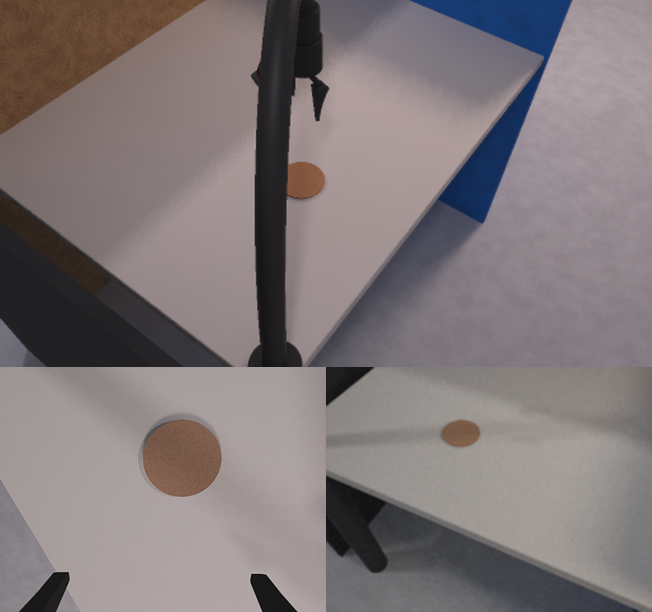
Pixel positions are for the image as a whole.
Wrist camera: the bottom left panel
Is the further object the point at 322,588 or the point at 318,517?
the point at 322,588

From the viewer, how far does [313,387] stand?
0.27 m

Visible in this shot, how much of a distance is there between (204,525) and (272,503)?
0.10 m

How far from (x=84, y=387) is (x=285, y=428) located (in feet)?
0.81

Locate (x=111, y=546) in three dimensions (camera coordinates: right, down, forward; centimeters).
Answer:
(-7.8, 8.6, 36.1)

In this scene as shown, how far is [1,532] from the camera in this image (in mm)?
1247

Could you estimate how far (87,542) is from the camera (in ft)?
1.18

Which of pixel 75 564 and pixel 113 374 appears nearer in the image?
pixel 113 374

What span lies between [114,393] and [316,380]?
0.23 meters

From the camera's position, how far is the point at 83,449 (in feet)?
1.02

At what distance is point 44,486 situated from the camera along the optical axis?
334mm

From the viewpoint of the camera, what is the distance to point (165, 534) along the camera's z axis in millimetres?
347

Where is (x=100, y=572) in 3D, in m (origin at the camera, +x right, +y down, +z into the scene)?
(-0.098, 0.130, 0.378)

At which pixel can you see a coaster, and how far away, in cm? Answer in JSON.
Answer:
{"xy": [182, 458], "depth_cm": 30.4}

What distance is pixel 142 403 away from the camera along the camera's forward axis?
0.945 feet

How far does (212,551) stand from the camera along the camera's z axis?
1.156ft

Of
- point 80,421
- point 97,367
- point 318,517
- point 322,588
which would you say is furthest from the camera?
point 322,588

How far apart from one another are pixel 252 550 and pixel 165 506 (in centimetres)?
14.3
